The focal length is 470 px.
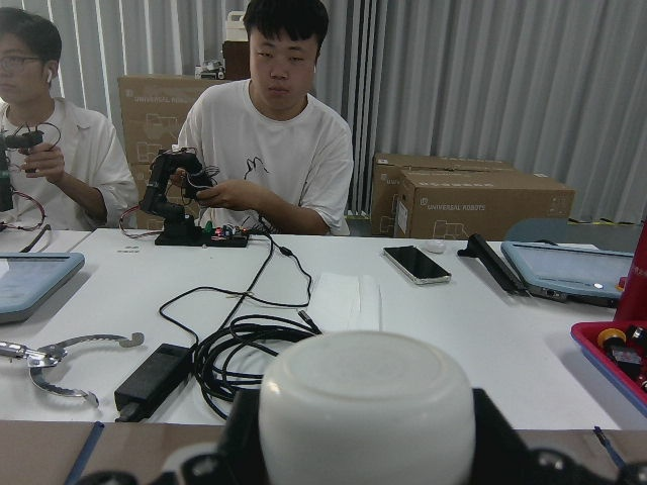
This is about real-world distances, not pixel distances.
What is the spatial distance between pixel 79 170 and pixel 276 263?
78.0cm

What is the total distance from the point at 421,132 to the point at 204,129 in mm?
2223

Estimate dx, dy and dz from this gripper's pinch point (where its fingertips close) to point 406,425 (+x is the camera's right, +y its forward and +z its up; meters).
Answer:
(0.007, -0.051, 0.015)

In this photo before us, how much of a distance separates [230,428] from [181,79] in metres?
2.785

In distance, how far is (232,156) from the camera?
1.322 meters

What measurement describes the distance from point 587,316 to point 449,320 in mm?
253

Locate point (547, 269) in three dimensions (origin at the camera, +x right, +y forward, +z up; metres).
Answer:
(0.436, 0.924, -0.053)

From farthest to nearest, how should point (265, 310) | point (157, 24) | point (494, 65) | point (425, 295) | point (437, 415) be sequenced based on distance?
point (494, 65) → point (157, 24) → point (425, 295) → point (265, 310) → point (437, 415)

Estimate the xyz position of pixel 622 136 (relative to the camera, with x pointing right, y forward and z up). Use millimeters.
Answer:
(2072, 3272, 739)

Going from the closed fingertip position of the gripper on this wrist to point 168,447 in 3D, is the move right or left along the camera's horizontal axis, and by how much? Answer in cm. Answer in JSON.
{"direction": "left", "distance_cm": 15.3}

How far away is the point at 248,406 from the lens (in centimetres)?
14.1

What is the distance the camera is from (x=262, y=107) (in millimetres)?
1285

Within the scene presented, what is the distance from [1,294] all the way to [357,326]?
563 millimetres

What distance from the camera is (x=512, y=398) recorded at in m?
0.620

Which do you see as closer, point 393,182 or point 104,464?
point 104,464

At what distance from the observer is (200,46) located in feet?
9.652

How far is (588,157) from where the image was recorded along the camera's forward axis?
3335 mm

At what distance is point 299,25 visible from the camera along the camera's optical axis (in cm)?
108.8

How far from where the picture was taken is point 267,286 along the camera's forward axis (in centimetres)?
87.5

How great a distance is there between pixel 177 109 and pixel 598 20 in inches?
105.24

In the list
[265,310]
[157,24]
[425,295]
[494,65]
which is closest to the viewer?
[265,310]

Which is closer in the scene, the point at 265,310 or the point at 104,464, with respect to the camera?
the point at 104,464

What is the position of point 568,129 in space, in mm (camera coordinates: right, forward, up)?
(1682, 3251, 782)

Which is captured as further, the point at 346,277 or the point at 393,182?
the point at 393,182

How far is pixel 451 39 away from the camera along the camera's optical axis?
301.7cm

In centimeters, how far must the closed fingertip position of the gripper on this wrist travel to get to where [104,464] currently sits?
34.1

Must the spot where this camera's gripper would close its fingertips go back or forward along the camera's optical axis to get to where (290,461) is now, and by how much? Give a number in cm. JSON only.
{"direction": "back", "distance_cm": 4.7}
